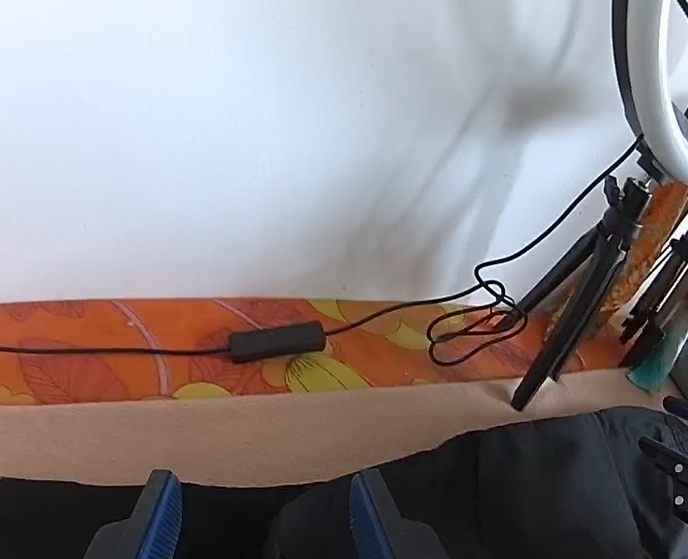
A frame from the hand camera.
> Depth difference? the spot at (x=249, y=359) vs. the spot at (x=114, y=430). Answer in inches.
about 3.0 in
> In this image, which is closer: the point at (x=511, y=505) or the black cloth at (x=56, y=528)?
the black cloth
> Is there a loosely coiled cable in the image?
Yes, a black cable lies in loose loops near the legs of the tripod.
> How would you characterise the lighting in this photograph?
The scene is brightly lit, with soft shadows visible on the wall.
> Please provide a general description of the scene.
A plain white wall stands behind a strip of orange fabric with a leaf pattern, on which a black cable with an inline box rests. A ring light on a small black tripod is on the right, while beige and black fabrics cover the foreground. Two gripper fingers with blue inner surfaces are visible at the bottom edge.
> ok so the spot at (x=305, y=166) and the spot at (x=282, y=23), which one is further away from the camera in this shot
the spot at (x=305, y=166)
